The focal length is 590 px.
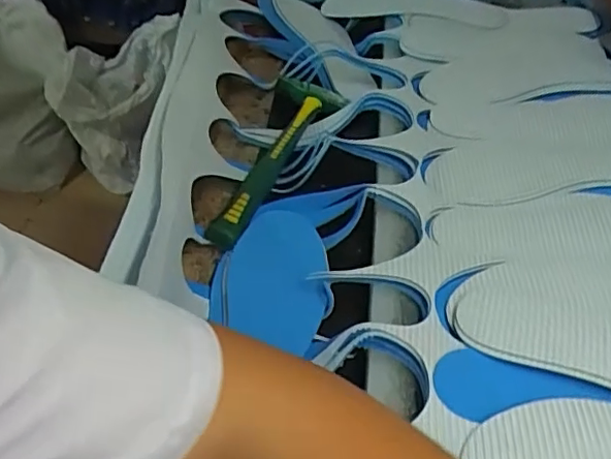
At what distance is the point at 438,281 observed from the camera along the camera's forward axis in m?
0.52

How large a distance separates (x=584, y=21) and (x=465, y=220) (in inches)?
17.17

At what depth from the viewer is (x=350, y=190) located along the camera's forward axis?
0.60 meters

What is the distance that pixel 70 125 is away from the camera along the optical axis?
5.528 feet

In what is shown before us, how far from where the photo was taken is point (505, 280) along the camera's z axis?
0.53m

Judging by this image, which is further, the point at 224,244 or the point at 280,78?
the point at 280,78

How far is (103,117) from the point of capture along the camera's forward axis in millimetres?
1654

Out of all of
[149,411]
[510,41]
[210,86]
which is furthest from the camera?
[510,41]

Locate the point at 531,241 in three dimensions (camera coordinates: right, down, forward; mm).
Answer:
(218, 11, 565)

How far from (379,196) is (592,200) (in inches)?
8.59

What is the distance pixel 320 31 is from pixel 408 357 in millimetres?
586

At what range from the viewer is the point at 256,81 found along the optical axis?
0.72 metres

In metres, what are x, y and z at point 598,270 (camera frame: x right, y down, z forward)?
(0.272, 0.038, 0.544)

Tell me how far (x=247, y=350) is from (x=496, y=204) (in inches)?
14.98

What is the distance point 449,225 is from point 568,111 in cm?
25.1

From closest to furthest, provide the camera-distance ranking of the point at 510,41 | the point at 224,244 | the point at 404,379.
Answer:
the point at 404,379, the point at 224,244, the point at 510,41

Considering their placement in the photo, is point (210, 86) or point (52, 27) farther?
point (52, 27)

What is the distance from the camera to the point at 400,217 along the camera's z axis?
59.0 centimetres

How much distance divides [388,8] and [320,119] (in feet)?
0.73

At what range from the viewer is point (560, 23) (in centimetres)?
81.3

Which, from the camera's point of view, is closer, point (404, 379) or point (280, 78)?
point (404, 379)

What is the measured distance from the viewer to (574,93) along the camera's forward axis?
70.3cm

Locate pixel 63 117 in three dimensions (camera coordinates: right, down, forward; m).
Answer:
(-0.689, -0.319, 1.666)
